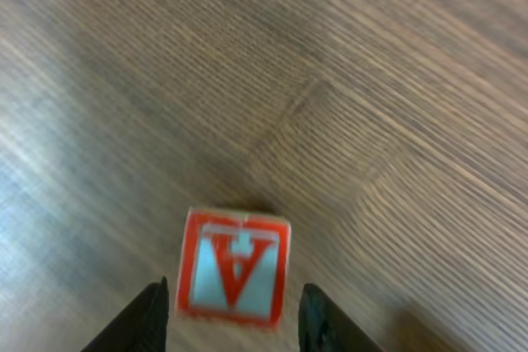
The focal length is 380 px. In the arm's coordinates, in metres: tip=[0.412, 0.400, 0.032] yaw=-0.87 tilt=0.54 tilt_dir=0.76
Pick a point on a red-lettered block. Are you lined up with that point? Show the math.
Red-lettered block: pixel (235, 245)
Spot straight below the gripper: (234, 291)
Error right in the picture: about 0.000 m
Error up in the picture: about 0.012 m
Picture right, in the arm's axes = (cos(yaw), sin(yaw)) = (cos(-0.87), sin(-0.87)) = (0.645, -0.764)
Picture up, in the arm's axes = (-sin(yaw), cos(yaw)) = (0.764, 0.645)
Move = error right * picture right + error up * picture up = 0.000 * (0.645, -0.764) + 0.012 * (0.764, 0.645) = (0.009, 0.008) m
New position = tip + move = (0.412, 0.400) + (0.009, 0.008) = (0.421, 0.408) m
Distance to move = sqrt(0.009^2 + 0.008^2) = 0.012 m
Lined up (within 0.02 m)? 0.012 < 0.02, so yes
